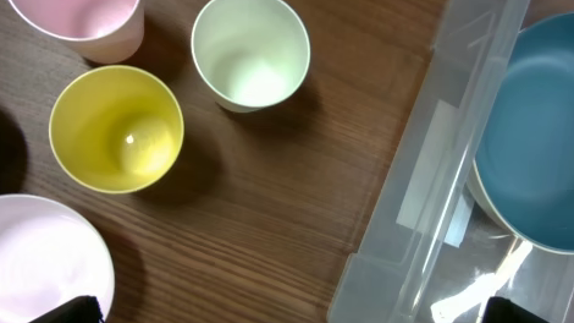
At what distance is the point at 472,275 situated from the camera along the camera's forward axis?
37.4 centimetres

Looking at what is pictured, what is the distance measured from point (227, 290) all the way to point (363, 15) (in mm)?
272

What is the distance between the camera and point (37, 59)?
309mm

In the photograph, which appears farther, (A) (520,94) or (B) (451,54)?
(A) (520,94)

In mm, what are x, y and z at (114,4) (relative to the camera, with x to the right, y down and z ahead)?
(-138, -125, 322)

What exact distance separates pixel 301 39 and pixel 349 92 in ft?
0.34

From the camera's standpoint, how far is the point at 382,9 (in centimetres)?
37.1

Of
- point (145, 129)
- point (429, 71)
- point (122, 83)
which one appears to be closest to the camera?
point (122, 83)

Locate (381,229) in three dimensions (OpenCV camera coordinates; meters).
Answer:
(0.076, 0.055, 0.317)

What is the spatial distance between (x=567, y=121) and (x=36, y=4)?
0.45 meters

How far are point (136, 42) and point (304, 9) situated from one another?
5.79 inches

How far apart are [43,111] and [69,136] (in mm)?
79

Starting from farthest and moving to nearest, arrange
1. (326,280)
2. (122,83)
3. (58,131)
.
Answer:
1. (326,280)
2. (122,83)
3. (58,131)

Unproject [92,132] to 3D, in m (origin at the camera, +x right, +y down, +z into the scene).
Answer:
(-0.138, -0.020, 0.284)

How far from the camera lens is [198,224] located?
0.33m

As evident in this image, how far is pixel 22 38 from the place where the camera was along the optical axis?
1.012 ft

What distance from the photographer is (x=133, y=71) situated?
0.24 metres

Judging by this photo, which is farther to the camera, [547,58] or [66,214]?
[547,58]

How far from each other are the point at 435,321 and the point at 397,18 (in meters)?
0.28

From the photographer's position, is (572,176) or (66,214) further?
(572,176)

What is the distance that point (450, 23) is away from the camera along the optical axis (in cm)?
36.1

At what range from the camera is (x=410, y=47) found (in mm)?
374

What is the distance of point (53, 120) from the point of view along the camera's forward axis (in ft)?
0.76
